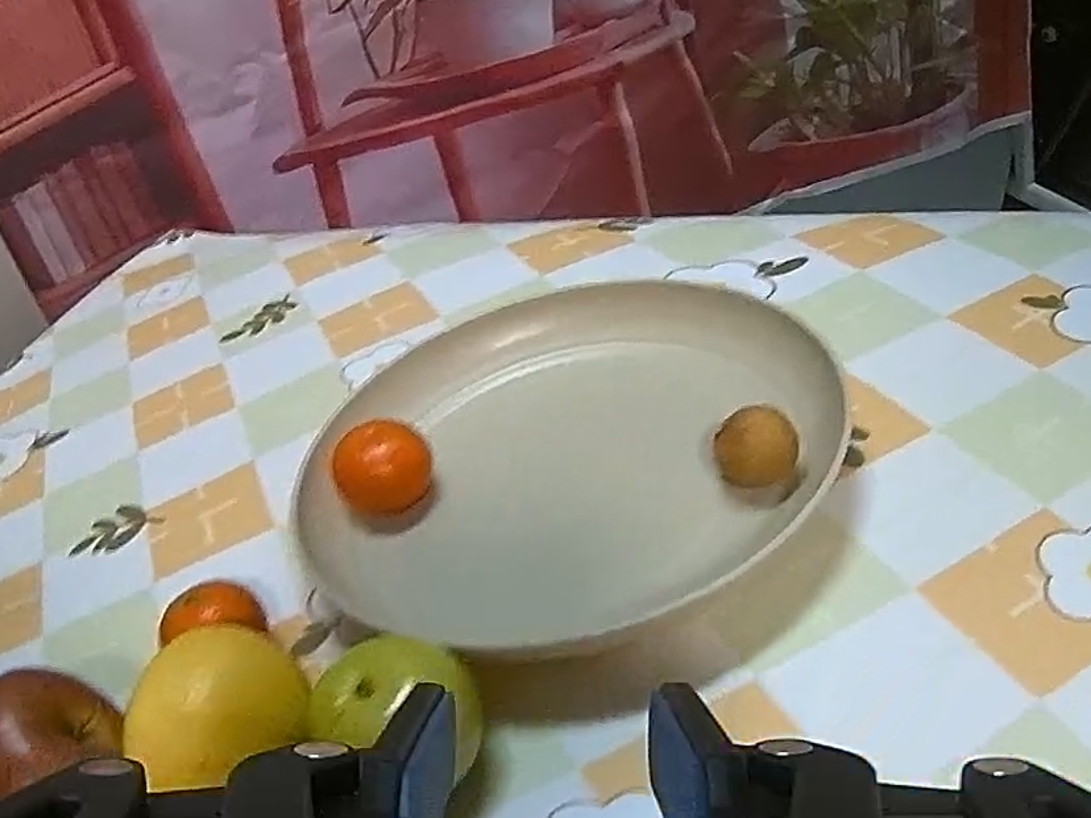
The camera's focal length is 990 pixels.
distance from camera to the beige plate: 33.7 centimeters
grip width for the small brown fruit near x=751, y=447: 2.7 centimeters
the beige plate - width: 19.3 centimeters
larger camera distance the small brown fruit near x=751, y=447 or the green fruit near x=356, y=697: the small brown fruit
range the small brown fruit near x=751, y=447 to the beige plate near x=576, y=518: 6.6 centimeters
